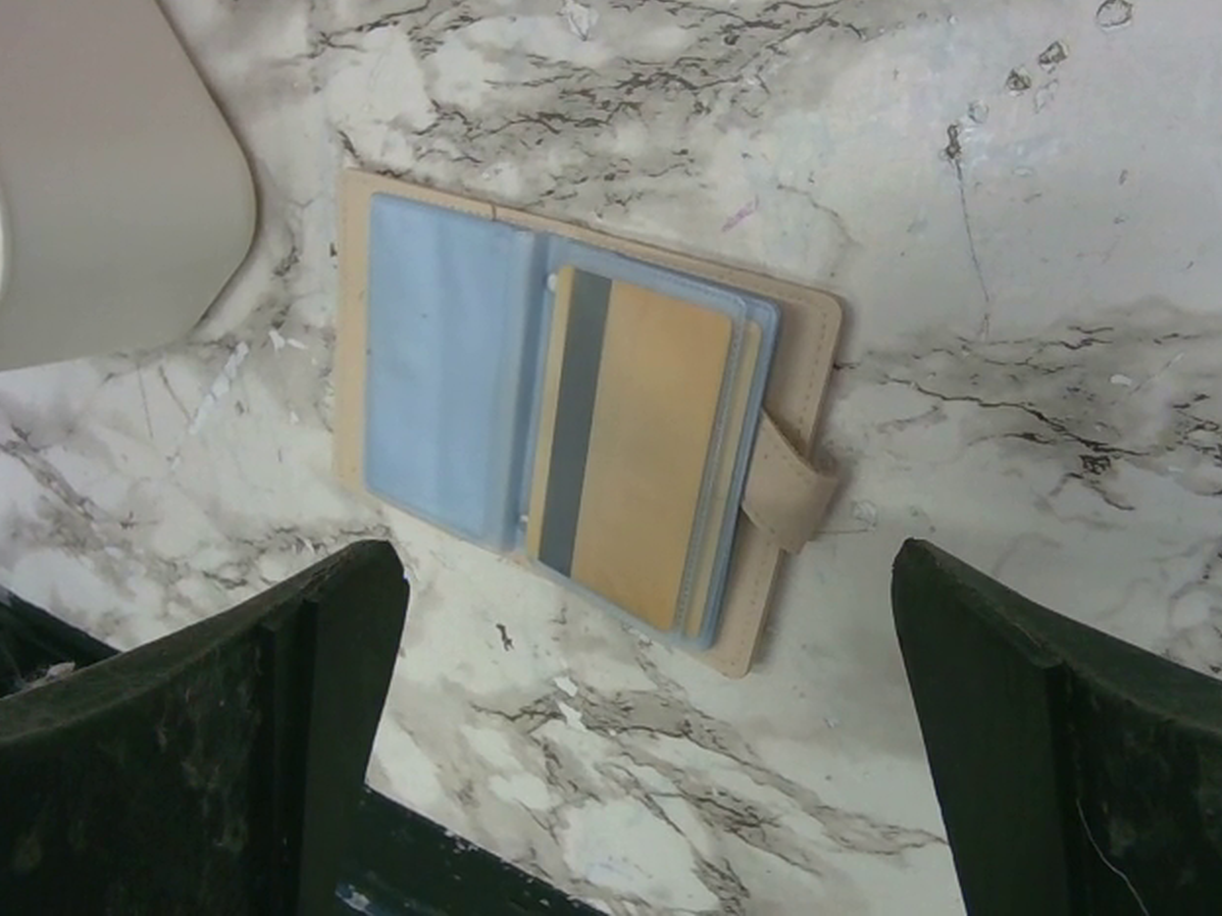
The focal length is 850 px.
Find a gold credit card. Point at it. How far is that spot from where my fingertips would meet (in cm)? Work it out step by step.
Where the fingertips would meet: at (643, 558), depth ≈ 14.9 cm
Gold credit card: at (636, 342), depth ≈ 21.0 cm
Forward = object depth − fingertip depth = 21.0 − 14.9 = 6.1 cm
Right of the fingertips ≈ -0.4 cm
Down from the fingertips ≈ -4.5 cm
Distance = √(forward² + right² + down²) = √(6.1² + (-0.4)² + (-4.5)²) = 7.6 cm
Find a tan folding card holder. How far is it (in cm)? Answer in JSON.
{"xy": [787, 489], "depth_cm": 19.9}
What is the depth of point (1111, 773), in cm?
7.4
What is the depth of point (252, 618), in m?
0.102
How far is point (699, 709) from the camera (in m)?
0.244
